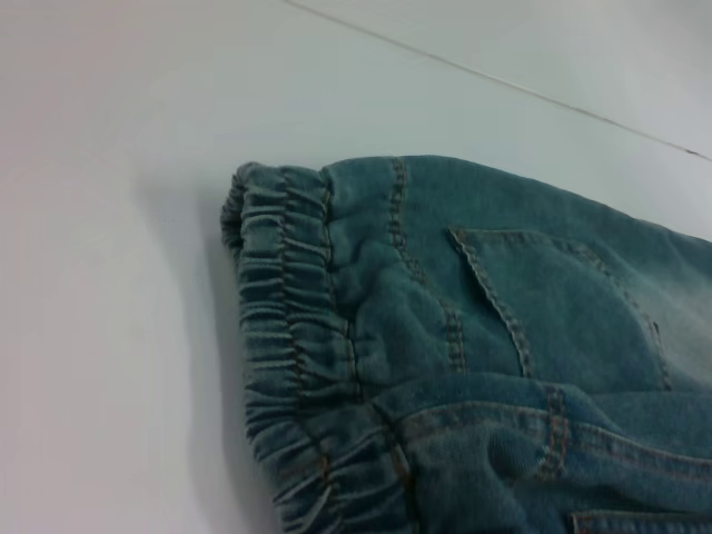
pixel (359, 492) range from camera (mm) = 231
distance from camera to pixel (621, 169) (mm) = 521
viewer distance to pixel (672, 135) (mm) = 620
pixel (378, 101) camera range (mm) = 413
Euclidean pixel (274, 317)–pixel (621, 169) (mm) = 363
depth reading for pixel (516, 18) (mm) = 610
